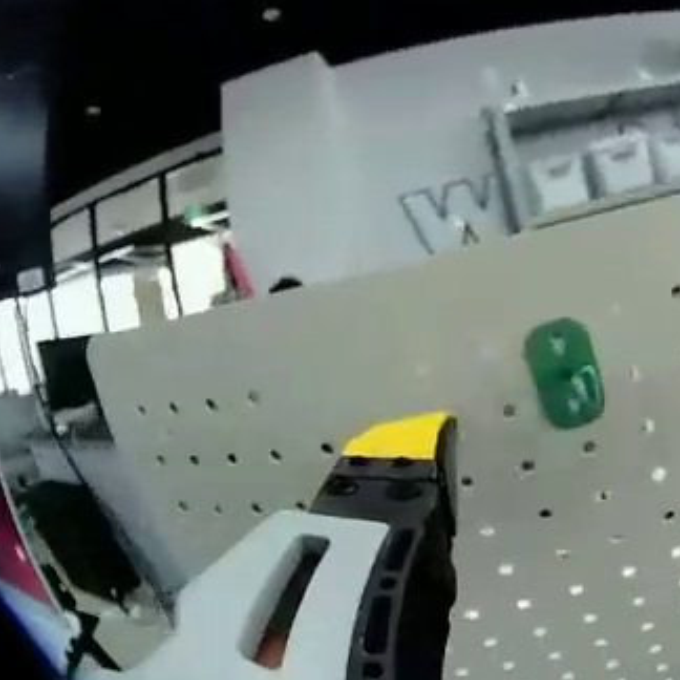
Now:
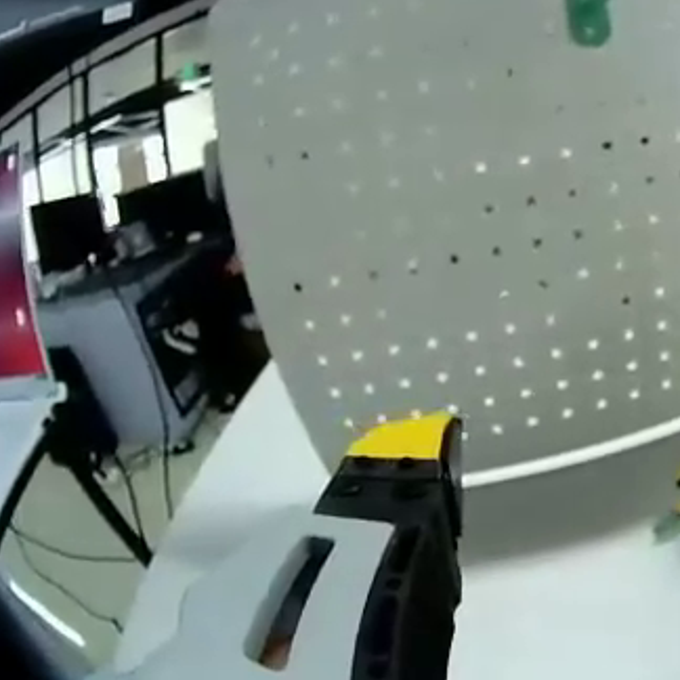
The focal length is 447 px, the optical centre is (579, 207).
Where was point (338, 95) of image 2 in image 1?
[253, 501]
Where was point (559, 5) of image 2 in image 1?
[519, 375]
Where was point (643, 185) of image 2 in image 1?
[672, 559]
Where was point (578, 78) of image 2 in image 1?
[566, 473]
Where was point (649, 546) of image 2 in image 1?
out of view
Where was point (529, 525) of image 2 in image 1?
out of view
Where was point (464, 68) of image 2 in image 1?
hidden
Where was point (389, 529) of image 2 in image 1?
on the gripper
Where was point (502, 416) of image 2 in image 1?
out of view
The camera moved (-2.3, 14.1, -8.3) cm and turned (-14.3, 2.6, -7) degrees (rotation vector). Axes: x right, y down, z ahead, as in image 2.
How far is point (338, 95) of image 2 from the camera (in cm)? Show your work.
Same point in image 1: (253, 501)
Lens distortion: too large to triangulate
Estimated depth ≈ 22.5 cm
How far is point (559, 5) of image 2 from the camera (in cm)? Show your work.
Same point in image 1: (519, 375)
Lens distortion: too large to triangulate
Estimated depth ≈ 25.1 cm
